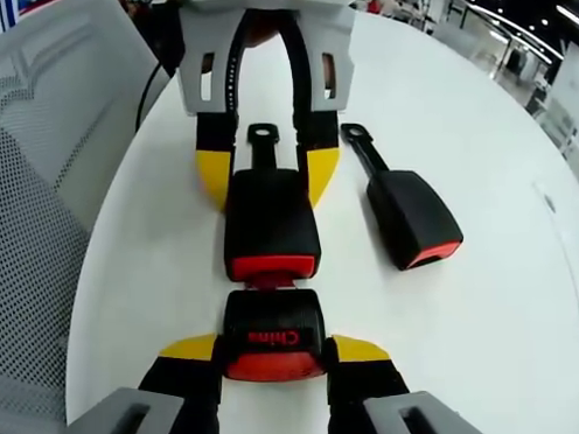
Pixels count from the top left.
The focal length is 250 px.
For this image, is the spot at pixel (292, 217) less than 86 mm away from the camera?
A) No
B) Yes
A
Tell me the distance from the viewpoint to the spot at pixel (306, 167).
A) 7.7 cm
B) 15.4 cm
B
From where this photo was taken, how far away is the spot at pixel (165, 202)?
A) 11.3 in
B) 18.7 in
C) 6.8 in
C
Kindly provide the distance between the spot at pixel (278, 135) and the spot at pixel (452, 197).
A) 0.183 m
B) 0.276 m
A
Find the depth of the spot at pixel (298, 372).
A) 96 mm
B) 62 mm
A
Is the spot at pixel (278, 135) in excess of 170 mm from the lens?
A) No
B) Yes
B
